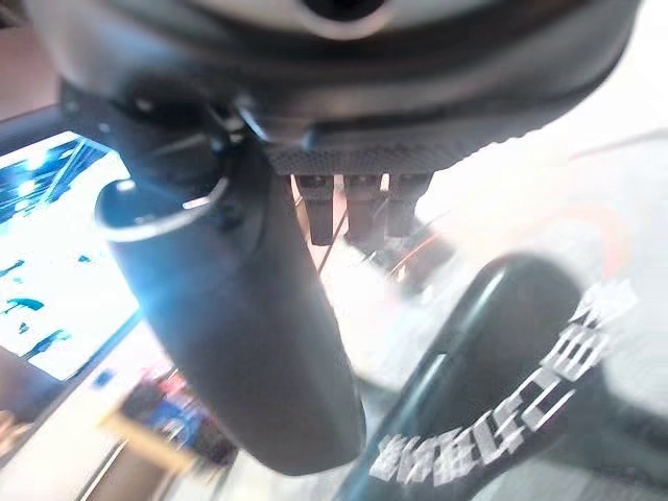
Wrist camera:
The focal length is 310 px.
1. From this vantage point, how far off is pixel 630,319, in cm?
28.0 cm.
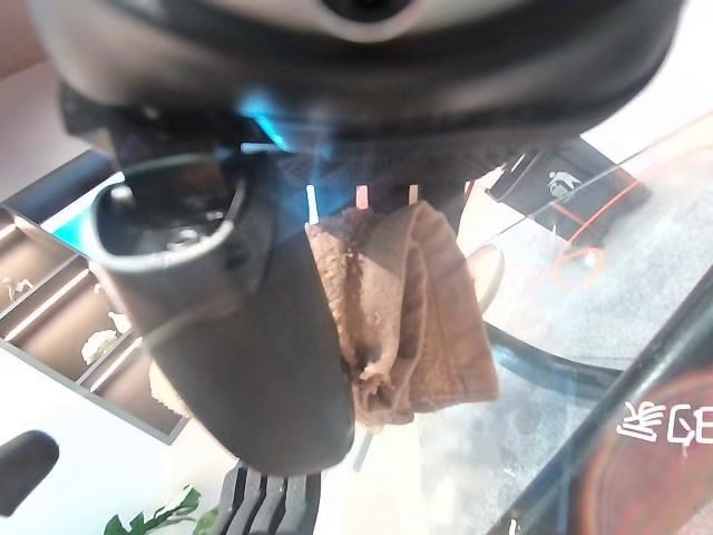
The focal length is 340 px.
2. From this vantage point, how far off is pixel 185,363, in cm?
6.1 cm.
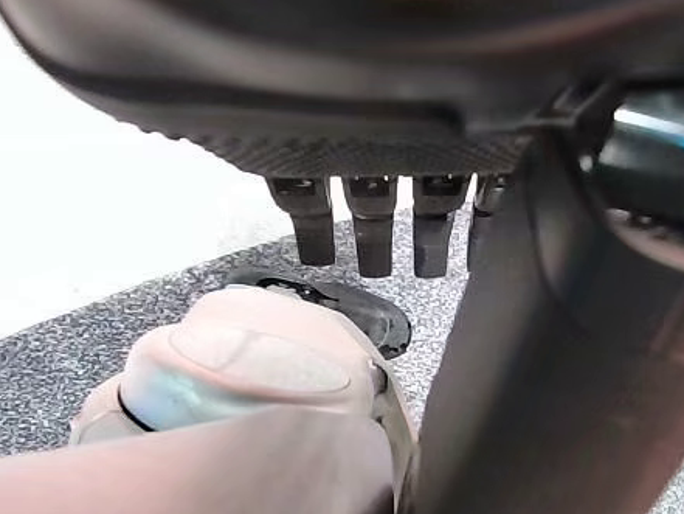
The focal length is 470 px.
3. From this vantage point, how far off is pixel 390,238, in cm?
16.4 cm.
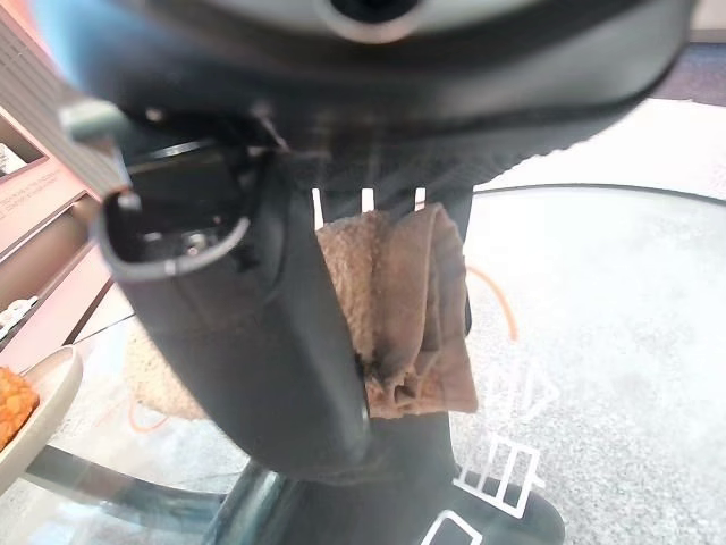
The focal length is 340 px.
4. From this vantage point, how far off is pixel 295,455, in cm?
7.6 cm.
